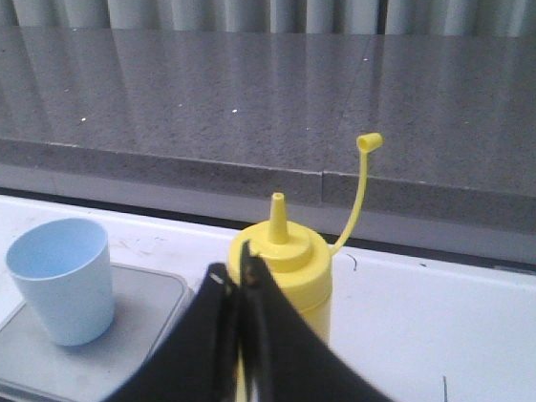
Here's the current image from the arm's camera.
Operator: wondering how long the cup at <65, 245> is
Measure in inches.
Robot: 3.8
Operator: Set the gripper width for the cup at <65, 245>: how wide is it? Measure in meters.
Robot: 0.066
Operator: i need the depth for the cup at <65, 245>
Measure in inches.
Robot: 15.2
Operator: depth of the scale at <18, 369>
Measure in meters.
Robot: 0.366
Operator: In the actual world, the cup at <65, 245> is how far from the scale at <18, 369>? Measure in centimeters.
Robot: 9.8
